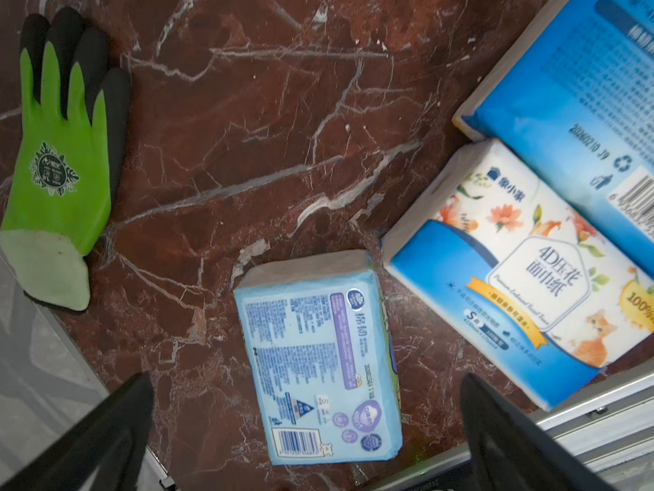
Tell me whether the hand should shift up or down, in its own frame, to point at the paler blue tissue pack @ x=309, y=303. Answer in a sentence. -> To aim directly at the paler blue tissue pack @ x=309, y=303, the end effector must shift, in its own frame, down.
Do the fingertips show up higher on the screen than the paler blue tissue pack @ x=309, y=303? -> No.
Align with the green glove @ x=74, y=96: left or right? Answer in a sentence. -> The side of the gripper that the green glove is on is the left.
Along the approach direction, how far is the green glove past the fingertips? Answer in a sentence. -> Depth-wise, along the approach, the green glove lies in front of the fingers by 20.0cm.
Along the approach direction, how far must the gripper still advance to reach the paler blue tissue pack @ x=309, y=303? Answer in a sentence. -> The paler blue tissue pack @ x=309, y=303 lies ahead of the gripper tips, along the gripper axis, by 9.5cm.
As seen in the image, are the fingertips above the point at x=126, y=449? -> Yes.
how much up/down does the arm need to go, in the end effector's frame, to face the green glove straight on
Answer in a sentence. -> From the hand camera's perspective, the green glove is offset from the gripper centerline by 5.9cm up.
